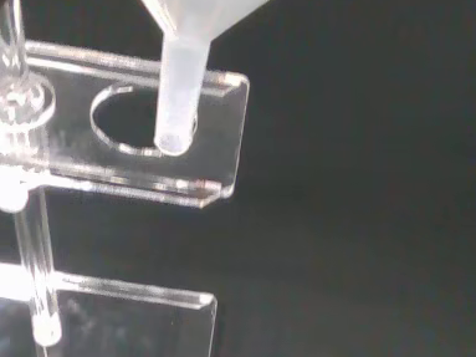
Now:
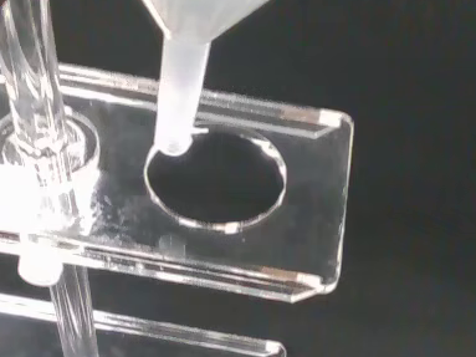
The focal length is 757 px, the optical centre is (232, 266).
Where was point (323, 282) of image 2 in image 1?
[223, 188]
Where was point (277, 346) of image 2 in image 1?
[209, 298]
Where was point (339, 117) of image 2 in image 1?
[240, 79]
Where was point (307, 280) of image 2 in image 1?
[212, 187]
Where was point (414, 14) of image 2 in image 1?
[329, 37]
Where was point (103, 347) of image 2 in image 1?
[62, 300]
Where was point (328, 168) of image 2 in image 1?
[230, 114]
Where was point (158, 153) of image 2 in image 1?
[101, 105]
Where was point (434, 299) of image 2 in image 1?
[343, 262]
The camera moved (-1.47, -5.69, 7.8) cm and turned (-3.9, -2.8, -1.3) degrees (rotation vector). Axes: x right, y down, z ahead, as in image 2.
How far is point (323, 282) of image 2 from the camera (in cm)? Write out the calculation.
In image 1: (223, 188)
Lens distortion: small
Without the rotation = (223, 188) rotated by (3.9, 2.8, 1.3) degrees = (262, 136)
Shift in y = 136 − 282 = -146 px
Pixels from centre = 136 − 266 = -130 px
Depth = (focal length × move down − pixels from centre × move ahead) / shift = (757 × (-5.69) − (-130) × 7.8) / (-146) = (-4307.33 − (-1014)) / (-146) = -3293.33 / (-146) = 22.6 cm
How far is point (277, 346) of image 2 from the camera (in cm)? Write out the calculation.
In image 1: (209, 298)
Lens distortion: small
Without the rotation = (209, 298) rotated by (3.9, 2.8, 1.3) degrees = (246, 246)
Shift in y = 246 − 346 = -100 px
Pixels from centre = 246 − 266 = -20 px
Depth = (focal length × move down − pixels from centre × move ahead) / shift = (757 × (-5.69) − (-20) × 7.8) / (-100) = (-4307.33 − (-156)) / (-100) = -4151.33 / (-100) = 41.5 cm
